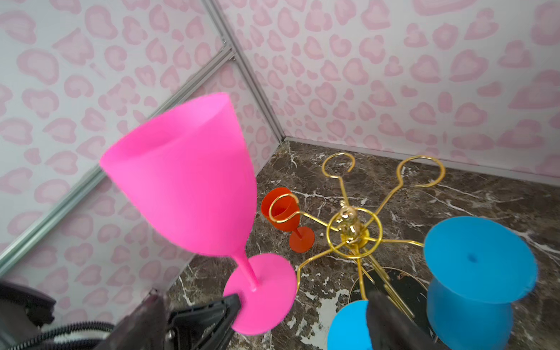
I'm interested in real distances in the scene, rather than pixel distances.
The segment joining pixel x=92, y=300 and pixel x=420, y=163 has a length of 39.7 inches.
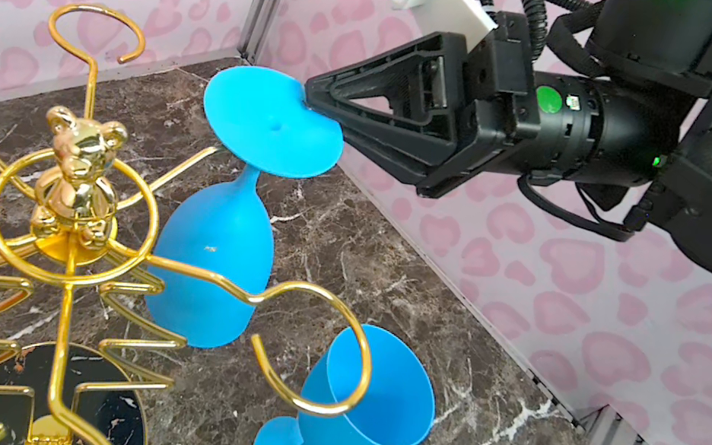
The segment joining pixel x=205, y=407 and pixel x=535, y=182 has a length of 13.3 inches.
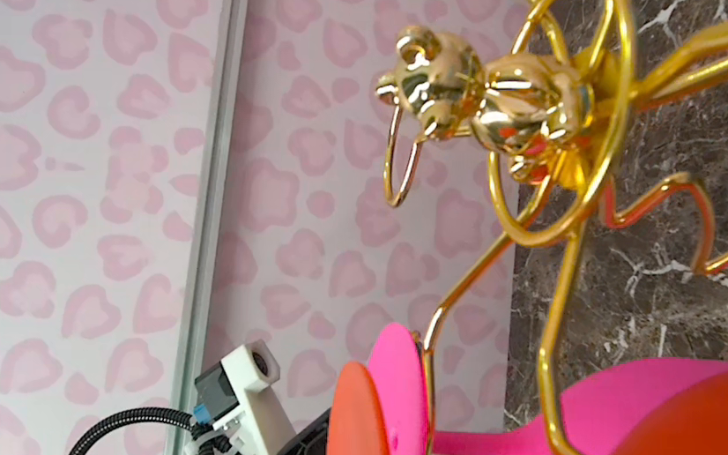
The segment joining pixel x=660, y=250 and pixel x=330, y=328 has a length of 16.3 inches.
